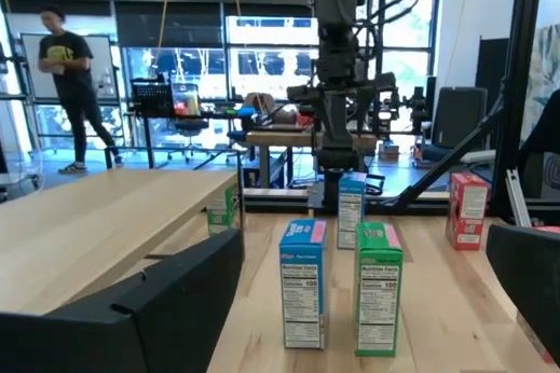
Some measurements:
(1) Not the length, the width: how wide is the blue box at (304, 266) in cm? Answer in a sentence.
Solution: For the blue box at (304, 266), the width is 4.4 centimetres.
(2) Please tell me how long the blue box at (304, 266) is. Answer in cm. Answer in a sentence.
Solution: The longest visible dimension of the blue box at (304, 266) is 14.1 centimetres.
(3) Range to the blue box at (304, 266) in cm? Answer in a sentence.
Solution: Judging by eye, the blue box at (304, 266) is 35.8 centimetres from the camera.
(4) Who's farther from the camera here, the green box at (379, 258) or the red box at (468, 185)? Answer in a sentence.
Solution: Of the green box at (379, 258) and the red box at (468, 185), the camera is farther from the red box.
